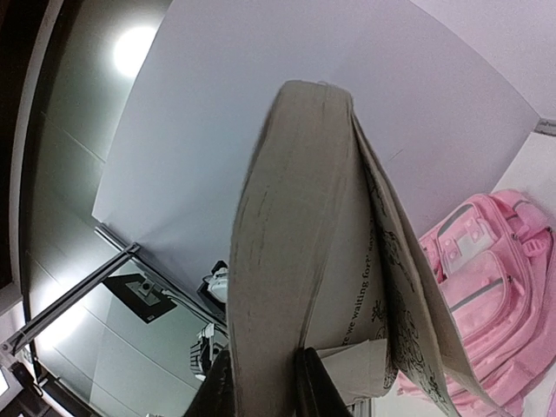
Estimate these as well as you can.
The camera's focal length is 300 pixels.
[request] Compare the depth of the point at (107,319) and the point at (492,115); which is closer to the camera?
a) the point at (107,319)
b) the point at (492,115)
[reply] b
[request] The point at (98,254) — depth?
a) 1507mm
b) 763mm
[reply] a
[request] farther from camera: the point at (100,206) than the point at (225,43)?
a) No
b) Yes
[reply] b
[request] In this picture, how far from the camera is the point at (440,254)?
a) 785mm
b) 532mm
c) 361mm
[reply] b
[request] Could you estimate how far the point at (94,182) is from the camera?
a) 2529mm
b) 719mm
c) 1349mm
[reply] c
